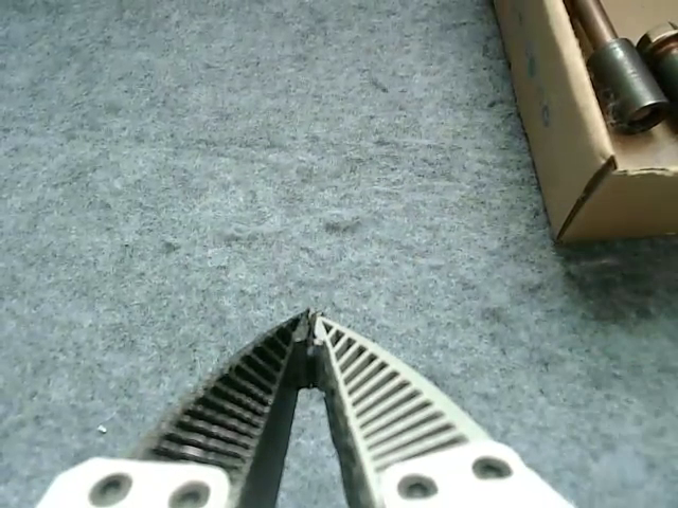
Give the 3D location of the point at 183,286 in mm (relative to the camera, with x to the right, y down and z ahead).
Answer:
(-61, 13, 189)

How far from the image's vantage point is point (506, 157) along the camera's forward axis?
192mm

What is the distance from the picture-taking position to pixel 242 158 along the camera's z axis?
0.693 ft

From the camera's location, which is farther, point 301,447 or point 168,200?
point 168,200

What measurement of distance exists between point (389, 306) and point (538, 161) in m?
0.08

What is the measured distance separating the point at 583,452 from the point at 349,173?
129 mm

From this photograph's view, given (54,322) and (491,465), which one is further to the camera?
(54,322)

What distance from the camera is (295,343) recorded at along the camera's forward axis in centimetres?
11.5

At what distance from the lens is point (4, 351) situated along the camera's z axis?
189 millimetres

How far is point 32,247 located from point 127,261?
0.156 feet

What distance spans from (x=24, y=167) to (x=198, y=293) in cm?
11.8

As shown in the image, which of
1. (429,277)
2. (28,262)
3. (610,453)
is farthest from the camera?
(28,262)

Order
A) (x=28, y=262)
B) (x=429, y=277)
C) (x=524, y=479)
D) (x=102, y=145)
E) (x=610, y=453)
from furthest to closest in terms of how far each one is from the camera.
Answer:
(x=102, y=145), (x=28, y=262), (x=429, y=277), (x=610, y=453), (x=524, y=479)

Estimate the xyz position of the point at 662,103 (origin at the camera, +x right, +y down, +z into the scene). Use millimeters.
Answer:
(116, -54, 171)

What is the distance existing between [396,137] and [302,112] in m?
0.05

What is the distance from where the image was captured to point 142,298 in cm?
19.0

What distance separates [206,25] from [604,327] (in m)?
0.23

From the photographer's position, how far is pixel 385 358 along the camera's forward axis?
0.339 feet

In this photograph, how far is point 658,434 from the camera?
145 mm

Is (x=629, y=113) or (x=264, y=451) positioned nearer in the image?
(x=264, y=451)

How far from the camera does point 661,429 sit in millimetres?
145

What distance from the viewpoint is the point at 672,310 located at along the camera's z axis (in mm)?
159

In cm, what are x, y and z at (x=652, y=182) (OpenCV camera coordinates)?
(8.6, -2.0, 13.1)
